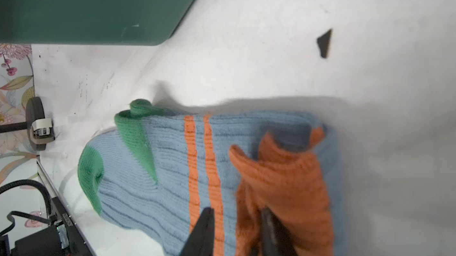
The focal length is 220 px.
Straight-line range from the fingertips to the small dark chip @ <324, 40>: 8.0 cm.
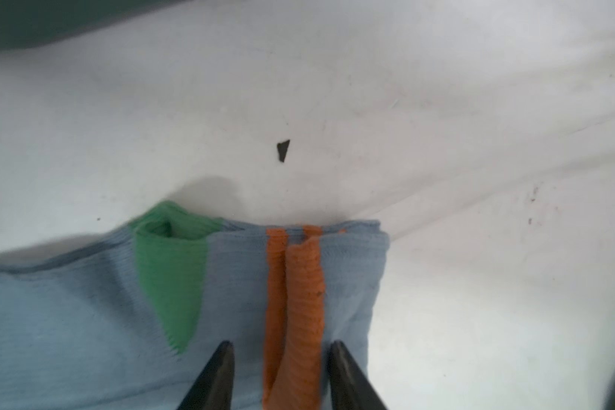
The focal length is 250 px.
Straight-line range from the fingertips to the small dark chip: 8.2 cm.
